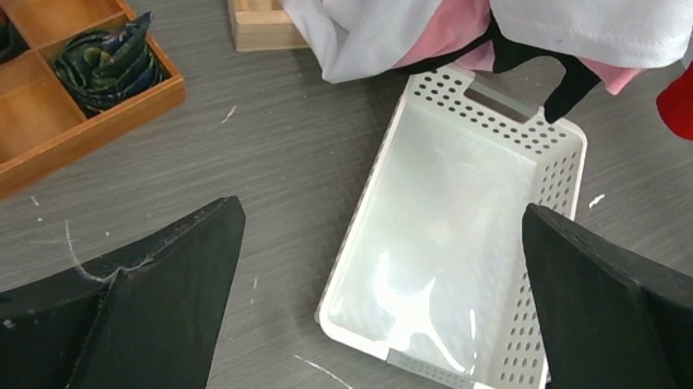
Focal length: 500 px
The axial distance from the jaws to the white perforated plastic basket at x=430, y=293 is 13.1 centimetres.
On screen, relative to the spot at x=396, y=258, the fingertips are higher.
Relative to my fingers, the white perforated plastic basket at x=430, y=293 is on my right.
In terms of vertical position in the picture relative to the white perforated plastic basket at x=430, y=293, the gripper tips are further up.
